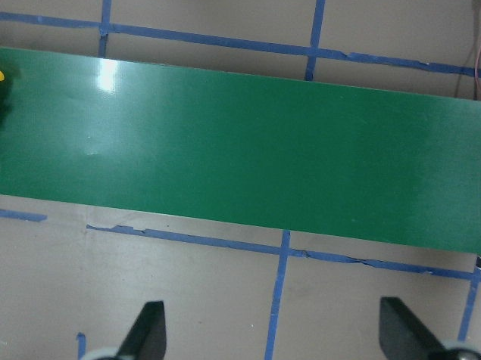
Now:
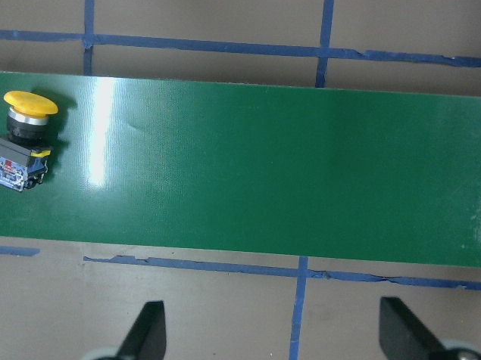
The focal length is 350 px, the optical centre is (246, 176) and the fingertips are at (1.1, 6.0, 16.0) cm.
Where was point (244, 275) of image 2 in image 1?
[231, 250]
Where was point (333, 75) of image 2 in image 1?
[321, 72]
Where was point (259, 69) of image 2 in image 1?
[256, 63]
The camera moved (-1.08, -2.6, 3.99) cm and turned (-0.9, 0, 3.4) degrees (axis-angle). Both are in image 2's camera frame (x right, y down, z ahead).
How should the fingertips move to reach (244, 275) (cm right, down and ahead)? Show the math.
Match in image 1: (231, 250)
Lens distortion: small
With the camera's turn undone = (231, 250) rotated by (0.9, 0, -3.4) degrees = (235, 245)
Shift in y = 245 - 275 = -30 px
Pixels from centre = 245 - 176 = 69 px
Depth = (focal length · move down - pixels from centre · move ahead) / shift = (350 · (-2.6) - 69 · 3.99) / (-30) = (-910 - 275.31) / (-30) = -1185.31 / (-30) = 39.5 cm
Right of the camera = (x - centre x) · depth / focal length = (244 - 246) · 39.5 / 350 = -0.2 cm
Down from the camera = (y - centre y) · depth / focal length = (275 - 176) · 39.5 / 350 = 11.2 cm
From the fingertips = (right, down, depth) - fingertips = (-0.2, 11.2, 39.5) - (1.1, 6.0, 16.0) = (-1.3, 5.2, 23.5) cm
If I closed now, would that point be between the fingertips? no
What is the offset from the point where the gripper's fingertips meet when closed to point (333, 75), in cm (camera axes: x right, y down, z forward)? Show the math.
Match in image 1: (321, 72)
Lens distortion: small
With the camera's turn undone = (321, 72) rotated by (0.9, 0, -3.4) degrees = (315, 62)
Shift in x = 315 - 333 = -18 px
Pixels from centre = 315 - 246 = 69 px
Depth = (focal length · move right - pixels from centre · move ahead) / shift = (350 · (-1.08) - 69 · 3.99) / (-18) = (-378 - 275.31) / (-18) = -653.31 / (-18) = 36.3 cm
Right of the camera = (x - centre x) · depth / focal length = (333 - 246) · 36.3 / 350 = 9.0 cm
Down from the camera = (y - centre y) · depth / focal length = (75 - 176) · 36.3 / 350 = -10.5 cm
From the fingertips = (right, down, depth) - fingertips = (9.0, -10.5, 36.3) - (1.1, 6.0, 16.0) = (7.9, -16.5, 20.3) cm
If I closed now, would that point be between the fingertips? no
